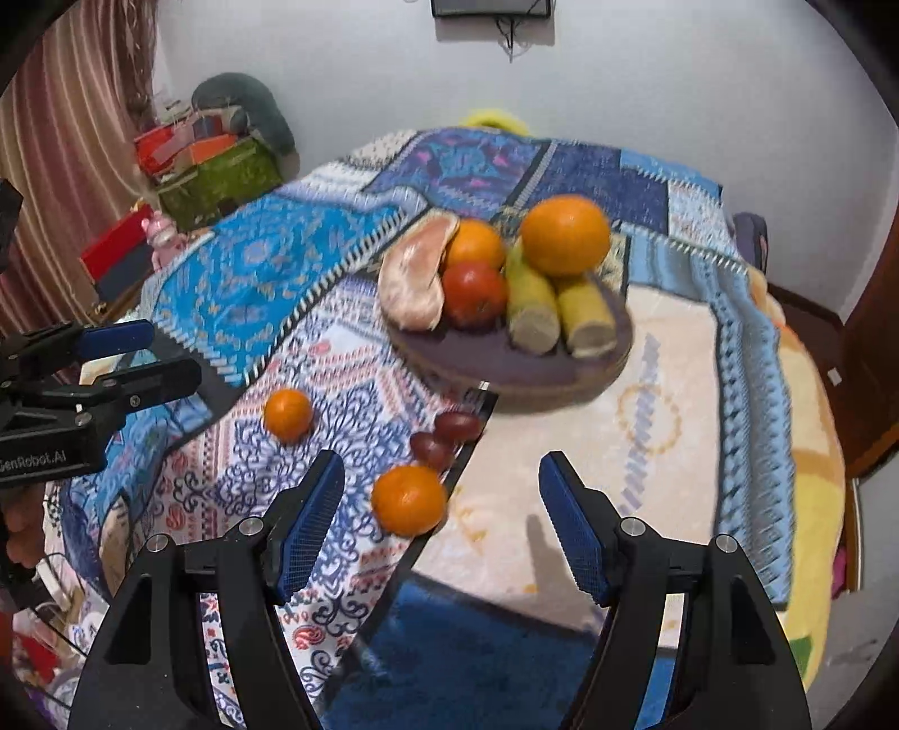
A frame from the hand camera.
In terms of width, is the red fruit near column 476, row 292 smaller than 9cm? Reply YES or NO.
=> YES
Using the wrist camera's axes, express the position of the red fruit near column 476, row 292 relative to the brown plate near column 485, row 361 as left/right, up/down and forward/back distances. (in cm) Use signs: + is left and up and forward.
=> (0.6, 4.5, -0.2)
